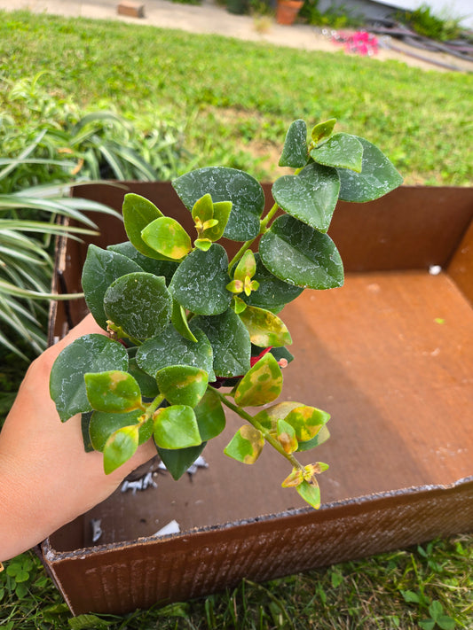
The potted plant at [215, 310] — depth, in metres?
=> 0.337 metres.
Farther one, the leaf with yellow spot at [113, 391] or the yellow-green leaf at [260, 383]?
=> The yellow-green leaf.
What is the distance between the plant leaf with white speckles at [226, 191] and the yellow-green leaf at [260, 383], measured point to point, in metres?
=> 0.111 metres.
Which is closest to the camera between the surface at [3, 471] and the surface at [188, 387]?
=> The surface at [188, 387].
How far is the plant leaf with white speckles at [226, 191] from me, looking through this camera, in metres?
=> 0.350 metres.
Guess how far the plant stem at [262, 430] is from the lens. (Unit: metres)
=> 0.360 metres.
Can you measure the potted plant at [215, 310] to the plant stem at [262, 430], in metres?
=> 0.078 metres.
